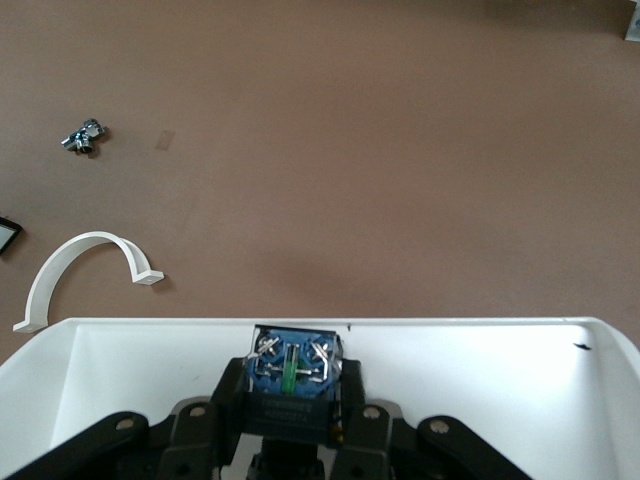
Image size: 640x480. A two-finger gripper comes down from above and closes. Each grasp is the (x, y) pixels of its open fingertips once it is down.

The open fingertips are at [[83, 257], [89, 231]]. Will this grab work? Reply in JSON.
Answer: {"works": true}

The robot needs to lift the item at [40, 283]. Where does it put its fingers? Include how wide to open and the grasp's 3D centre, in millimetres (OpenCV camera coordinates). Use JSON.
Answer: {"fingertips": [[93, 261], [111, 219]], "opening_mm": 57, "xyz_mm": [-284, -2, 496]}

